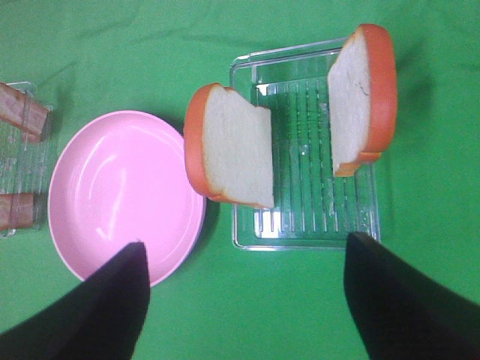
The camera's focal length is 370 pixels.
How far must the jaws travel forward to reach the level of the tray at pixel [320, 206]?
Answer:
0.244 m
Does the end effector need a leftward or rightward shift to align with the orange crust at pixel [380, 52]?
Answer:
right
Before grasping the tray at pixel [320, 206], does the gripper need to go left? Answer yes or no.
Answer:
no
